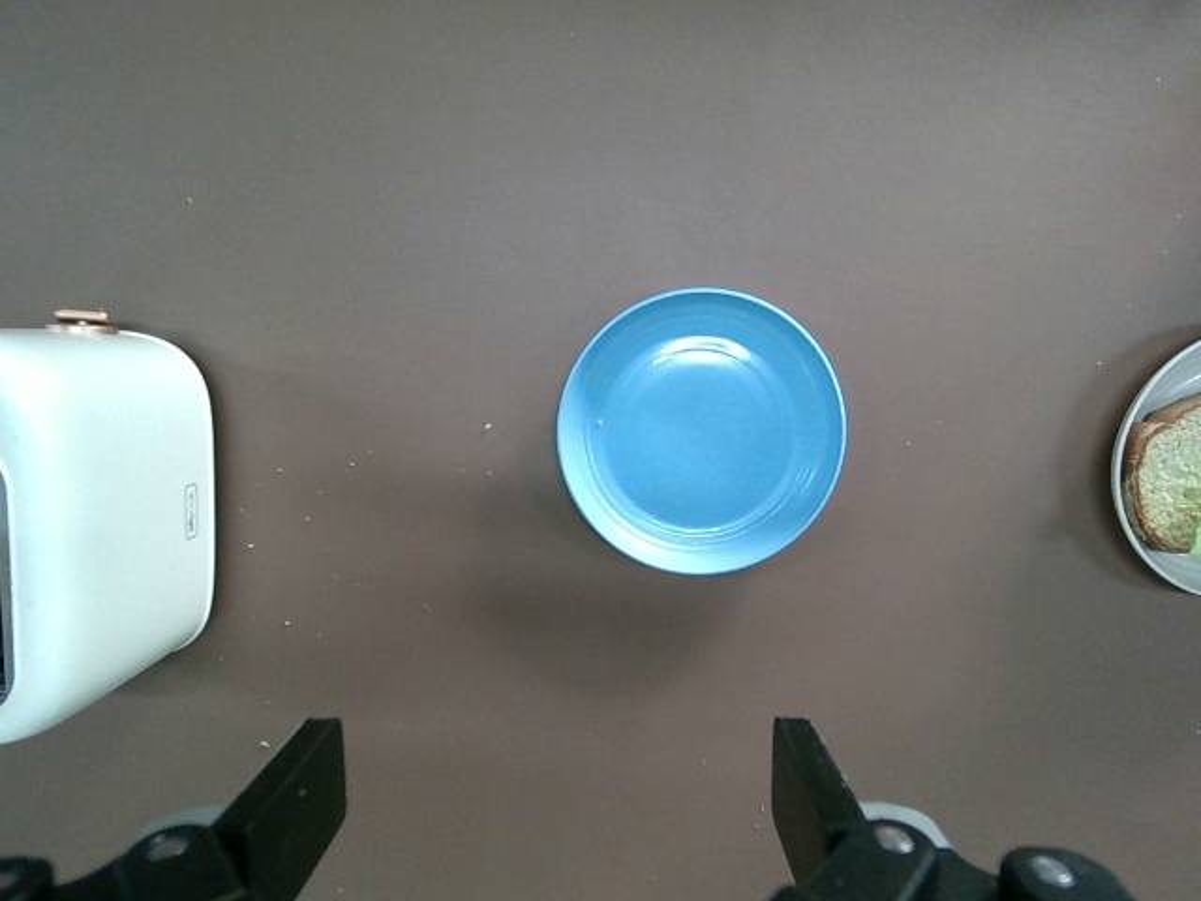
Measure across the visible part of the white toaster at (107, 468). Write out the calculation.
Actual span: about 23.4 cm
Edges: (107, 321), (107, 691)
Span in pixels = 691 - 321 = 370 px
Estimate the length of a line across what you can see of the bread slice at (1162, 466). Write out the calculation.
Actual span: about 10.0 cm
Edges: (1162, 410), (1162, 550)
Span in pixels = 550 - 410 = 140 px
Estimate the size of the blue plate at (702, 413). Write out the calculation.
Actual span: about 19.7 cm
Edges: (558, 431), (845, 431)
Span in pixels = 845 - 558 = 287 px
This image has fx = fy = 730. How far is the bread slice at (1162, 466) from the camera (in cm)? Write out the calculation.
Depth = focal length * actual span / span in pixels = 730 * 10.0 / 140 = 52.1 cm
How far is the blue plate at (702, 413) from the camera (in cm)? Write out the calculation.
Depth = focal length * actual span / span in pixels = 730 * 19.7 / 287 = 50.1 cm
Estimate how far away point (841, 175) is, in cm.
49.8
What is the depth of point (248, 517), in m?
0.533
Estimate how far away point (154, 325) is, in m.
0.512
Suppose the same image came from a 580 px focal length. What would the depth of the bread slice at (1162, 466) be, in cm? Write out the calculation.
Depth = focal length * actual span / span in pixels = 580 * 10.0 / 140 = 41.4 cm
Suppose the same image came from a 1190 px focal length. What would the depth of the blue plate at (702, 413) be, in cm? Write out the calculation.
Depth = focal length * actual span / span in pixels = 1190 * 19.7 / 287 = 81.7 cm
